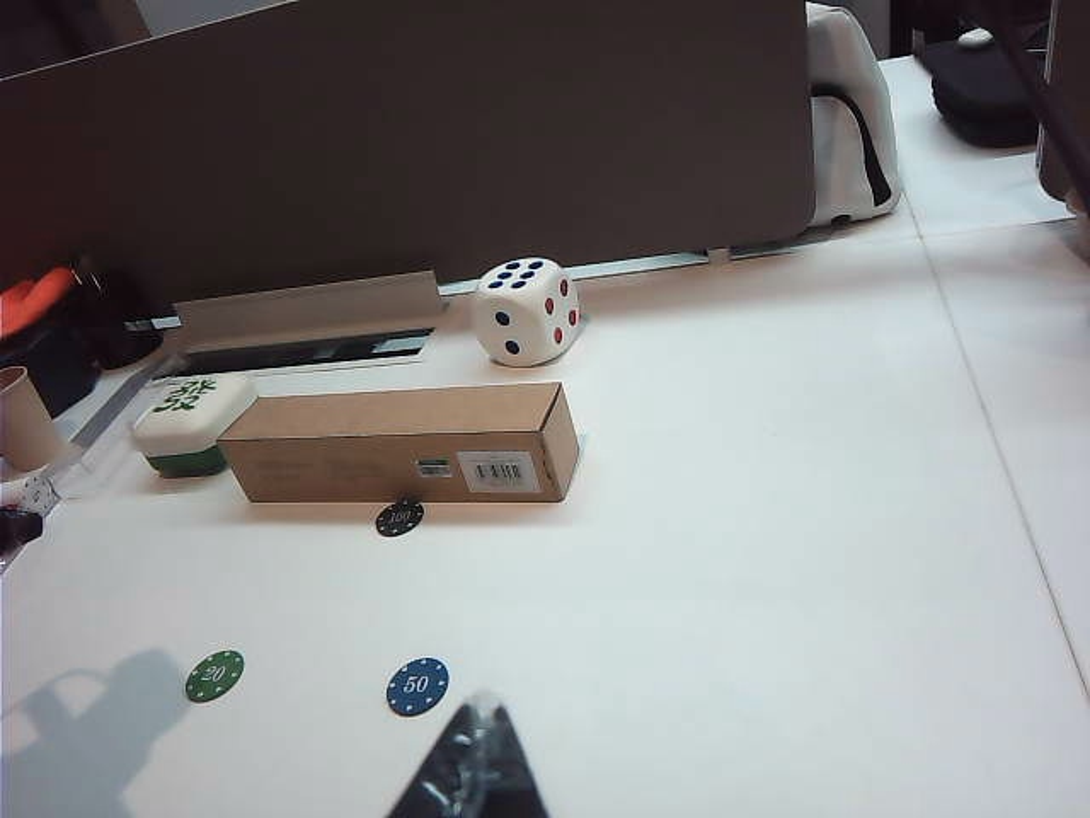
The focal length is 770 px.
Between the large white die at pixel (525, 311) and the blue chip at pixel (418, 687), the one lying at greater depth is the large white die.
